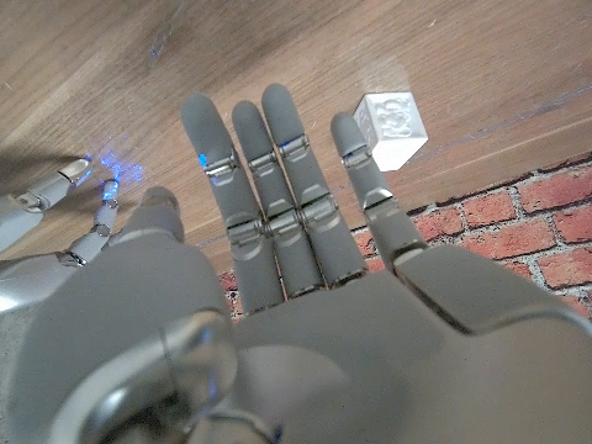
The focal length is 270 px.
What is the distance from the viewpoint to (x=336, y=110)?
0.292 meters

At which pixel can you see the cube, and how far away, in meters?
(392, 126), 0.272 meters

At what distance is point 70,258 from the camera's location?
25.4 cm

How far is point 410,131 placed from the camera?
27.4cm

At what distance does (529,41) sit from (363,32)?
0.170m

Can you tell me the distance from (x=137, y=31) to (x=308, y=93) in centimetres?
14.4

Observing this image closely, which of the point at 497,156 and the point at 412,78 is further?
the point at 497,156

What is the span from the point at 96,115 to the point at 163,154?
2.86 inches

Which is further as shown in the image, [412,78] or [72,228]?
[72,228]

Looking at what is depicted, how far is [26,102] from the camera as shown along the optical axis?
19.9 centimetres

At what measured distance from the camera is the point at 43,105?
204mm

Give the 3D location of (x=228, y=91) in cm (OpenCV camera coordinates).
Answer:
(-5.9, -10.4, 23.8)

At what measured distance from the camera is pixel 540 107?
14.97 inches

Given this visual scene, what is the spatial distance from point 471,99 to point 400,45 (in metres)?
0.144

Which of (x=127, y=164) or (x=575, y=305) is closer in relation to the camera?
(x=127, y=164)

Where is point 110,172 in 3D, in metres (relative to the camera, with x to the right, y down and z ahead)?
(-0.210, -0.052, 0.297)

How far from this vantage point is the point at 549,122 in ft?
1.392

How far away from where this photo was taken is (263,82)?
0.237 meters
